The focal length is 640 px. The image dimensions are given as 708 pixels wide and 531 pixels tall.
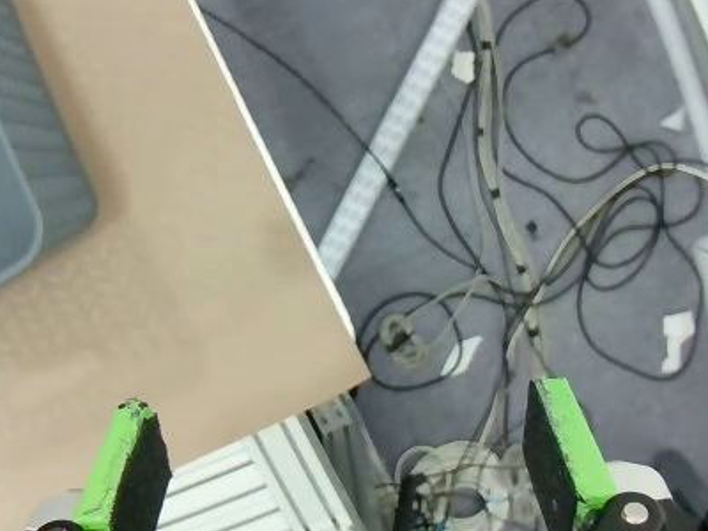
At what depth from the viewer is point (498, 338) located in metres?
1.42

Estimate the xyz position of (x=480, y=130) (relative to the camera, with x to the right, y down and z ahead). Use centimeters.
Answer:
(27.3, -29.2, 134.7)

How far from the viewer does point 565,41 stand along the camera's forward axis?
52.47 inches

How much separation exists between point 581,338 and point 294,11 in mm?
984

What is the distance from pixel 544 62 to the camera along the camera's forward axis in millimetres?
1337

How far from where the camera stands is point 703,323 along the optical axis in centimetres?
147.9

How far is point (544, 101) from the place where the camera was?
1.35 metres

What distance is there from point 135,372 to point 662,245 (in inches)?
53.08

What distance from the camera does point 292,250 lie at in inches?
17.11

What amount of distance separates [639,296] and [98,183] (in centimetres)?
135.3

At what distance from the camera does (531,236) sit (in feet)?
4.58

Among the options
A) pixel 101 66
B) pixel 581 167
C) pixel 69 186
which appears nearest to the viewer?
pixel 69 186

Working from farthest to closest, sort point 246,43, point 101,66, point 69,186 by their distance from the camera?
1. point 246,43
2. point 101,66
3. point 69,186

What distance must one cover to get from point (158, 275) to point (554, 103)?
45.36 inches

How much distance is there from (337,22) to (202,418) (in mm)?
1046

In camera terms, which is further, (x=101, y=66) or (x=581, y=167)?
(x=581, y=167)

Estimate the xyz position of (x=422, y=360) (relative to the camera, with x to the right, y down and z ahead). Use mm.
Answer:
(152, 211, 1417)

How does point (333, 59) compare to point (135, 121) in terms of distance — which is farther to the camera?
point (333, 59)

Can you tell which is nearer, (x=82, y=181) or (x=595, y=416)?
(x=82, y=181)

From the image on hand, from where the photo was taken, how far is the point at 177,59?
0.41 m

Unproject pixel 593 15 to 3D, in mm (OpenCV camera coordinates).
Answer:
(550, -576, 1328)

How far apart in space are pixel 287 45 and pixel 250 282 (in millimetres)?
974

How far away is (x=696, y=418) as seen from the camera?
152.3 cm
